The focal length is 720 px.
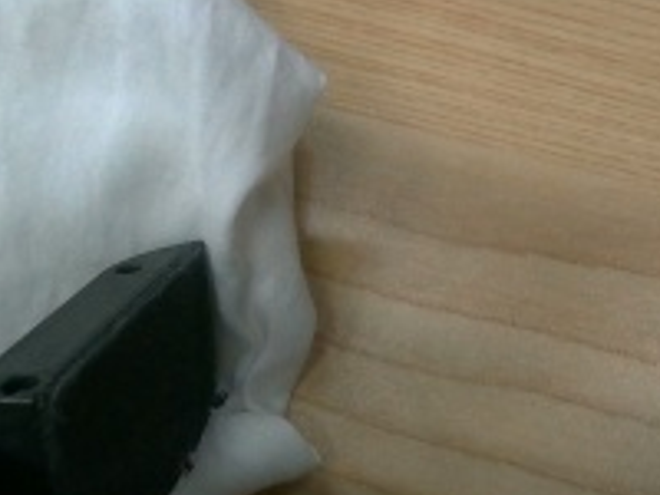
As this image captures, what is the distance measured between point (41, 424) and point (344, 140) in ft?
0.243

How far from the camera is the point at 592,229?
0.109 m

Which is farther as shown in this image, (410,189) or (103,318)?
(410,189)

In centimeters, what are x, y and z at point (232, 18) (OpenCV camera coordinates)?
(-1.2, -3.0, 9.6)

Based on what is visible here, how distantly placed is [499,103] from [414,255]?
1.30 inches

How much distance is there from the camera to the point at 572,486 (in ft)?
0.303

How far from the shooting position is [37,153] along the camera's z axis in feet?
0.320

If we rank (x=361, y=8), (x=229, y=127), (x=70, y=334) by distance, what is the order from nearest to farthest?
1. (x=70, y=334)
2. (x=229, y=127)
3. (x=361, y=8)

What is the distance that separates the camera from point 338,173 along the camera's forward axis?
12.2 centimetres

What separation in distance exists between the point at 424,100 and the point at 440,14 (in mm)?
21

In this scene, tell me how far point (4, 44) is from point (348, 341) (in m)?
0.061

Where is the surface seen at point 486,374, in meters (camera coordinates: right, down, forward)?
(0.023, 0.018, 0.102)

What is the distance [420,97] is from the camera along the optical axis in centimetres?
12.7

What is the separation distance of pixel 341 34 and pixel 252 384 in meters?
0.073

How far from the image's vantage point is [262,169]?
95 millimetres

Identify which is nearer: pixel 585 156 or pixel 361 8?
pixel 585 156

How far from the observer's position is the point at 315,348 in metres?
0.104

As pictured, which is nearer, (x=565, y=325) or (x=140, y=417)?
(x=140, y=417)

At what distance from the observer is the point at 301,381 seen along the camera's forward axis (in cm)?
10.0

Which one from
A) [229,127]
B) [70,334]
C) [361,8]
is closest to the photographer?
[70,334]

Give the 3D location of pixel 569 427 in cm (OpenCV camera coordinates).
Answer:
(3.3, 2.5, 9.6)

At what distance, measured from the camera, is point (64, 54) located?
99 mm
